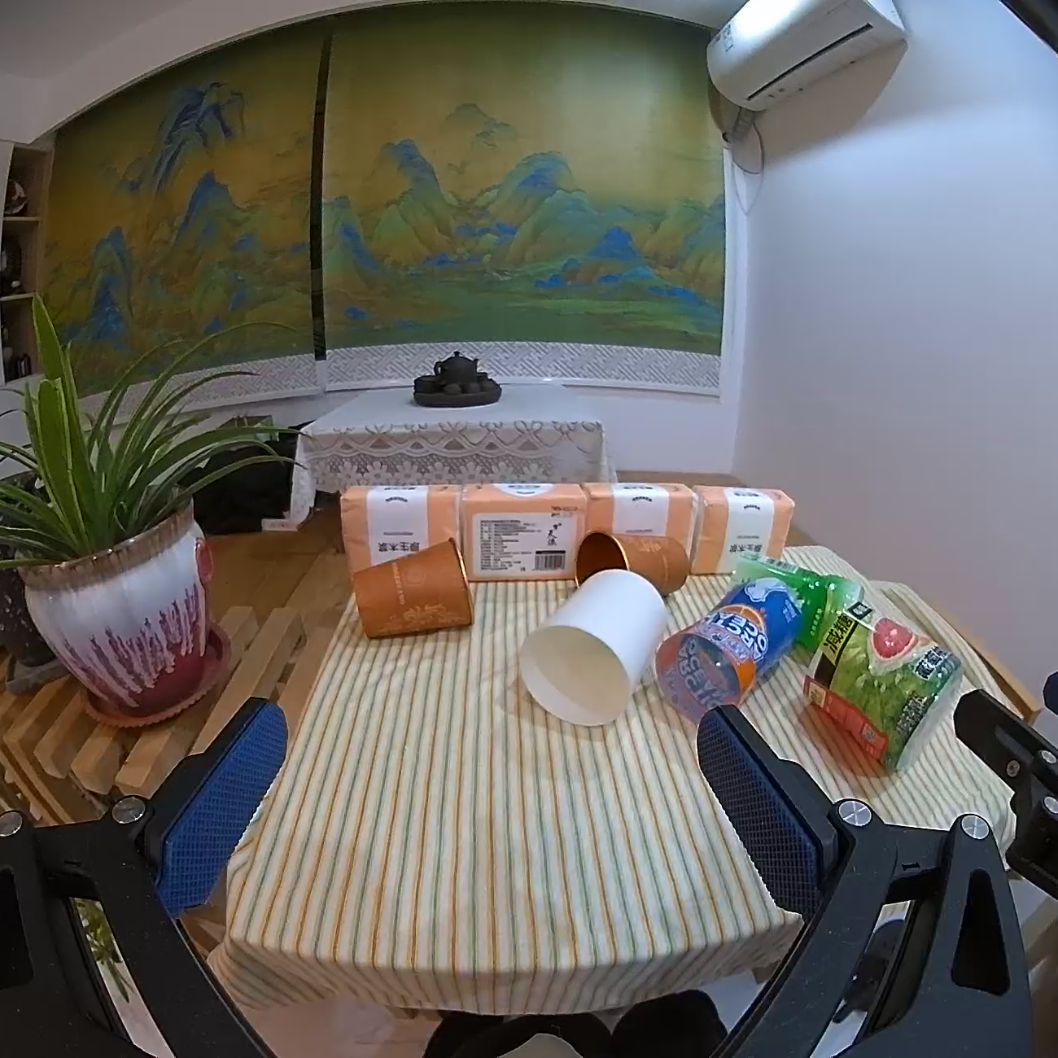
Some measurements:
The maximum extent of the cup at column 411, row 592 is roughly 85 millimetres.
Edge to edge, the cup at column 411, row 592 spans 60 millimetres.
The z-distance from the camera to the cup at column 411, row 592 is 371 millimetres.
